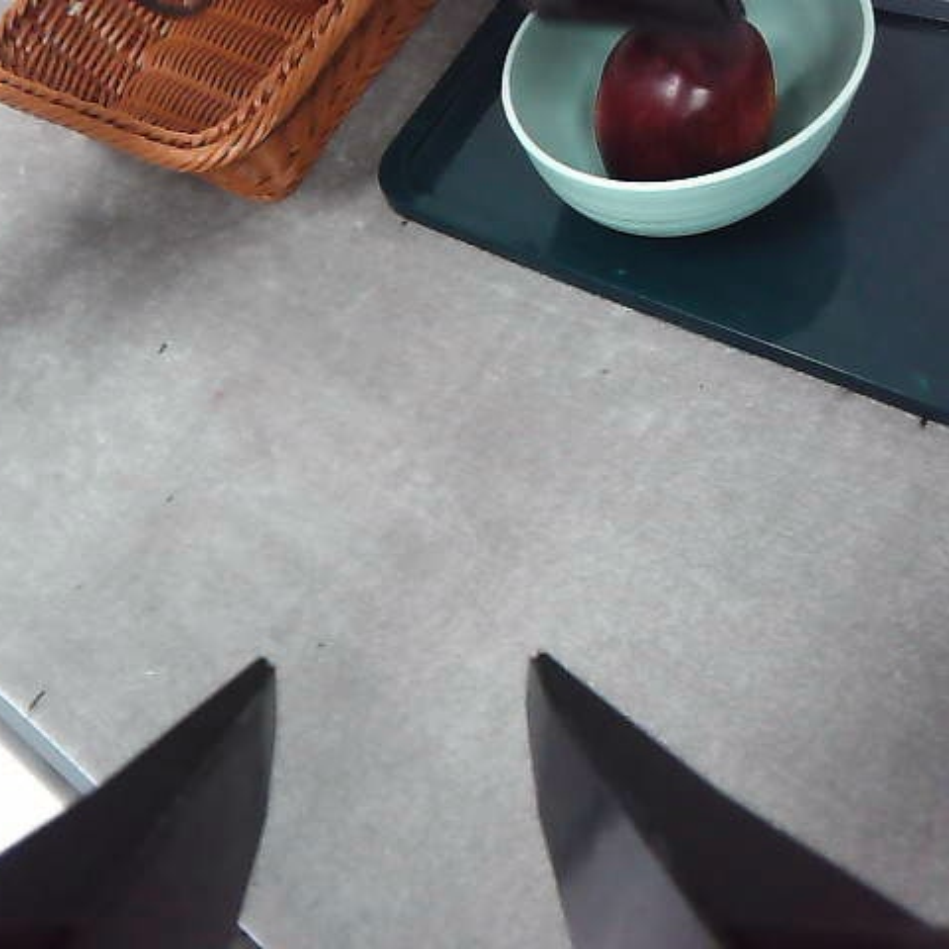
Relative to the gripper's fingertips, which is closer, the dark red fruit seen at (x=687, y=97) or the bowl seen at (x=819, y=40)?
the dark red fruit
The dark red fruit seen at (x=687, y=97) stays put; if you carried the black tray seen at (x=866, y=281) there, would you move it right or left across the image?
left
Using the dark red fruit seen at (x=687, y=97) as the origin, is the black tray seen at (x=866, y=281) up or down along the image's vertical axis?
down
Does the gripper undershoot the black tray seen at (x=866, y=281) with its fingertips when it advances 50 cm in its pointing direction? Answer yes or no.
no
